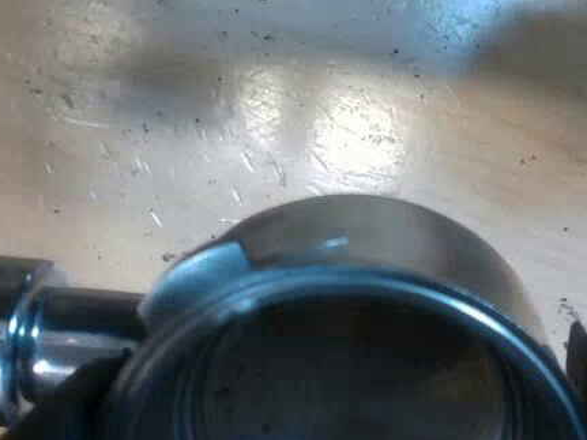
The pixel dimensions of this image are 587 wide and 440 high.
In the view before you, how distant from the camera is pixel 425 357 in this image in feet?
0.427

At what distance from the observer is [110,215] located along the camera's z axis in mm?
271

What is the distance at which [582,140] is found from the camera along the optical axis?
210 mm

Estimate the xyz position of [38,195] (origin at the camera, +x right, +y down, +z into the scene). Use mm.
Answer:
(-83, -8, 278)

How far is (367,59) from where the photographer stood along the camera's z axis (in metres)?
0.223

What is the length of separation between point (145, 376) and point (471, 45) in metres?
0.145

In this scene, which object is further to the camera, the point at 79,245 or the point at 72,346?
the point at 79,245

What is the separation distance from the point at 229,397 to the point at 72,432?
4.2 centimetres

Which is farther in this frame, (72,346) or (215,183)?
(215,183)

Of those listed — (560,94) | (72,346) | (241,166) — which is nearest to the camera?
(72,346)

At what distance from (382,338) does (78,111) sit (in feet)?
0.531

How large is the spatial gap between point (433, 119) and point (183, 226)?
88mm

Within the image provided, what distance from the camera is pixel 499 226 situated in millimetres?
225

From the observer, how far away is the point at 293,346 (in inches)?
5.18

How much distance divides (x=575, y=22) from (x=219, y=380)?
13.0cm

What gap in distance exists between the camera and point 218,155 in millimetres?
249

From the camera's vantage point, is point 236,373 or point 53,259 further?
point 53,259

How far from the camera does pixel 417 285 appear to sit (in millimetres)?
94

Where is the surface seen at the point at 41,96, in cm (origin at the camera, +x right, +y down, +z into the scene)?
(-7.7, -3.8, 26.4)

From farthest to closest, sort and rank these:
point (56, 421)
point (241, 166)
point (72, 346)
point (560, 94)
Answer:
point (241, 166) → point (560, 94) → point (72, 346) → point (56, 421)

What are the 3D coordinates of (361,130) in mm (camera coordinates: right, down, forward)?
(19, -25, 230)

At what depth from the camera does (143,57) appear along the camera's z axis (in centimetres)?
24.7
